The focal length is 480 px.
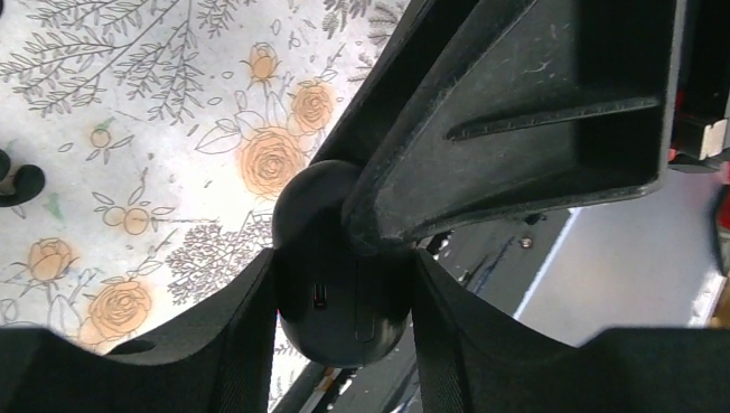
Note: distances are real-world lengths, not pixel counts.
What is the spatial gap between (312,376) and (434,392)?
0.232 meters

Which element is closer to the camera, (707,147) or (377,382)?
(707,147)

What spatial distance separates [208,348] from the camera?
0.072 meters

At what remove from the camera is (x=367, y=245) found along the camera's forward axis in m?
0.119

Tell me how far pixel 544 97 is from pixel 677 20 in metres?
0.029

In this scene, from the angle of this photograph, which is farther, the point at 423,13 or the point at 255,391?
the point at 423,13

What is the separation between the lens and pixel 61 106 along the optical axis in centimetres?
20.3

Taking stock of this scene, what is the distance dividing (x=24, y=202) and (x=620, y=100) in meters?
0.219

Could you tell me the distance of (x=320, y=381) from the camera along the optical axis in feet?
1.028

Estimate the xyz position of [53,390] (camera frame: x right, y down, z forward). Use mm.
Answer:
(-24, 14, 36)

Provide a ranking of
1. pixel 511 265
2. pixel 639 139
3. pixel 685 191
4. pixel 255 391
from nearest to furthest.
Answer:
pixel 255 391
pixel 639 139
pixel 511 265
pixel 685 191

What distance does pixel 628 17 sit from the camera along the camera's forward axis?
0.104 metres

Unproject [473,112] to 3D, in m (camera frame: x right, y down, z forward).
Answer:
(0.024, -0.021, 0.109)

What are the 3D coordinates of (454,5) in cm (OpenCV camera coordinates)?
(2.4, -5.4, 12.6)

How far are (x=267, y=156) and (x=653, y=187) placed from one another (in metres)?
0.196

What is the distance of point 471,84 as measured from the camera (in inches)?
4.15

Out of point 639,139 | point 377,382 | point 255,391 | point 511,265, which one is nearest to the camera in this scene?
point 255,391

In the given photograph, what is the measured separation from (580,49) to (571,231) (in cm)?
40.1

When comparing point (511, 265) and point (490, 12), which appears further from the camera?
point (511, 265)

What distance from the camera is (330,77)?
11.26 inches

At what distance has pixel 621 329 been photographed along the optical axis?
0.120ft

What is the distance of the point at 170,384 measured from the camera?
2.02 inches

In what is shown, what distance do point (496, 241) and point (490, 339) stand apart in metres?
0.336
